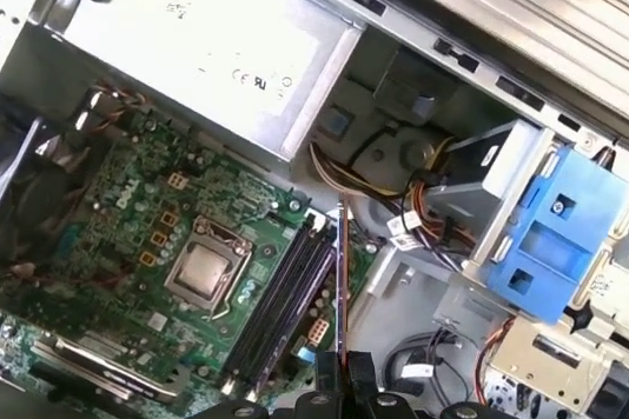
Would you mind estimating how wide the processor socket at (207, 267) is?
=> I'd put it at 0.050m.
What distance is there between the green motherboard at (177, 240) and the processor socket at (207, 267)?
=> They're about 0.033m apart.
